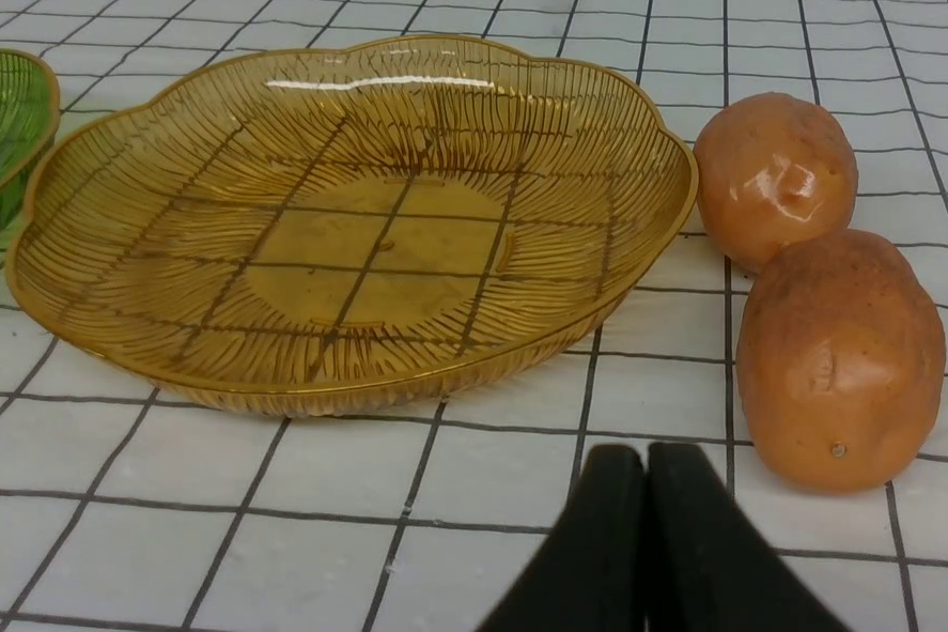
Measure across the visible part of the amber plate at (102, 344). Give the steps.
Real span ≈ 24.3 cm
Edges: (5, 268), (698, 187)
Span in the image = sqrt((698 - 5)^2 + (268 - 187)^2) = 698 px
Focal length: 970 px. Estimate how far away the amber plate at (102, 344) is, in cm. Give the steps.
Depth = focal length * real span / span in the image = 970 * 24.3 / 698 = 33.8 cm
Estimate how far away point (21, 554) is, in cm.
28.1
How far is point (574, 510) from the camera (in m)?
0.097
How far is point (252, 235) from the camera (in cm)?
41.0
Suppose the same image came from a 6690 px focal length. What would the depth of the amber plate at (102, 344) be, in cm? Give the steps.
Depth = focal length * real span / span in the image = 6690 * 24.3 / 698 = 232.9 cm
